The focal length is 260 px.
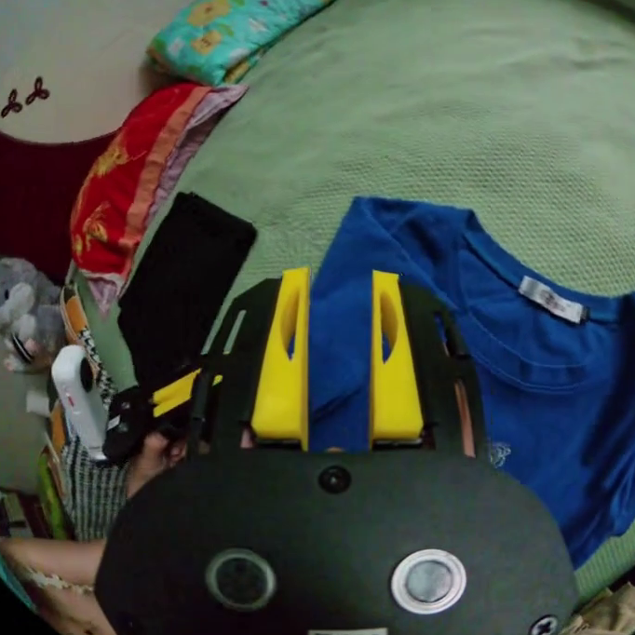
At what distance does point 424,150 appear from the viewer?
28.4 centimetres

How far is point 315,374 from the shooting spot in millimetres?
300

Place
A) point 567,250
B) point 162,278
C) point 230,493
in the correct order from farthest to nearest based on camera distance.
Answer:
point 162,278
point 567,250
point 230,493

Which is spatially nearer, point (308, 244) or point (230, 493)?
point (230, 493)

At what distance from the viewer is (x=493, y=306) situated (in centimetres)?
22.9

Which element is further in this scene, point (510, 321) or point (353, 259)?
point (353, 259)

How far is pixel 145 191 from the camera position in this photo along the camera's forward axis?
557 millimetres

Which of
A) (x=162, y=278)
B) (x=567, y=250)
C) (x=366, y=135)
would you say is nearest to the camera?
(x=567, y=250)

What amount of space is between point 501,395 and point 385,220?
235mm

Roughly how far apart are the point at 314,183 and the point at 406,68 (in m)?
0.300

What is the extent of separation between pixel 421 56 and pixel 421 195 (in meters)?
0.345

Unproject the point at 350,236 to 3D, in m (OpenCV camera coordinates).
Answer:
(0.039, -0.096, 0.298)

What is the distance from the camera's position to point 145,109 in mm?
524

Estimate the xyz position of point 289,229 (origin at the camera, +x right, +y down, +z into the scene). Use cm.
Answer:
(-4.3, -12.7, 36.5)

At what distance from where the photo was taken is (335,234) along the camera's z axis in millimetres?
305

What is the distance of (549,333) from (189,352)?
50.6 cm

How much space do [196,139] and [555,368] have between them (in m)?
0.837

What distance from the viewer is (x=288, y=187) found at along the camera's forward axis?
1.249 ft

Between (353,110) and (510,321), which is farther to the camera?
(353,110)

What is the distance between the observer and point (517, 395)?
21.2 centimetres

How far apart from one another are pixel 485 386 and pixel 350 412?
15.1 centimetres

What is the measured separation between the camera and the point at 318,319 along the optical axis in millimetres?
305

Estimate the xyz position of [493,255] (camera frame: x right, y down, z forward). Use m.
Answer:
(0.187, -0.062, 0.232)
